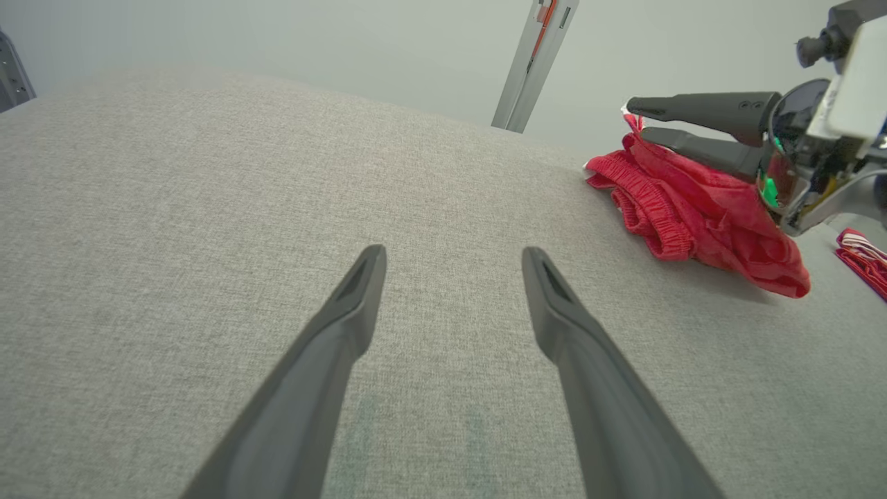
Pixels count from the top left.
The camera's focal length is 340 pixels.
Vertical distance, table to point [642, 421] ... 10.6 centimeters
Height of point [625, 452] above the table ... 10.4 centimeters
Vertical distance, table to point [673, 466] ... 10.7 centimeters
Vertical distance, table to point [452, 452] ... 0.0 centimeters
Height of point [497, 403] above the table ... 0.0 centimeters
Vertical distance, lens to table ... 15.9 centimeters
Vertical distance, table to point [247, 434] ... 9.2 centimeters
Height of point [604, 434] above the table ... 10.2 centimeters
